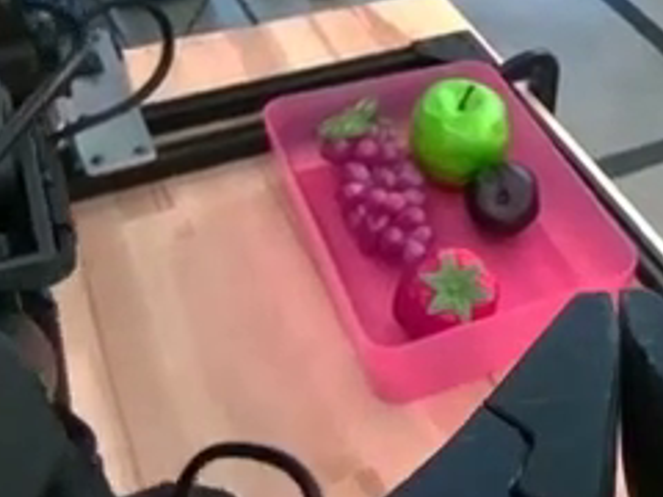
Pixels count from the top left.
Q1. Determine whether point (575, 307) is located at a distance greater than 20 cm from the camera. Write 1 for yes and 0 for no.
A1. 0

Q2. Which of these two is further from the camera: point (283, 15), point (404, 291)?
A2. I'd go with point (283, 15).

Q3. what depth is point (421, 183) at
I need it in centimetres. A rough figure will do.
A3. Somewhere near 67 cm.

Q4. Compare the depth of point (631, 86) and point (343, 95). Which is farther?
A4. Point (631, 86).

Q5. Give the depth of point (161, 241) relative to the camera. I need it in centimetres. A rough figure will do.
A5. I'd say 69 cm.

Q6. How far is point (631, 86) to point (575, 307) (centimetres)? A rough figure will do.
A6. 226 cm

